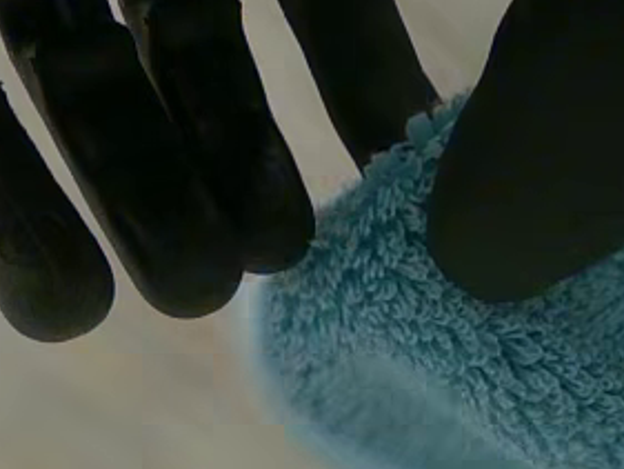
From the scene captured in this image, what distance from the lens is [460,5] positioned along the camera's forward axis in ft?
2.04

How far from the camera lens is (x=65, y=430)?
532 millimetres

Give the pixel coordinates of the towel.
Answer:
(618, 385)

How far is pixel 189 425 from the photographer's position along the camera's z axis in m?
0.54

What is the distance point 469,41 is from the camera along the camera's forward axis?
2.026 feet

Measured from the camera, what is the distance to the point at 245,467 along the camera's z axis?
54.1 cm
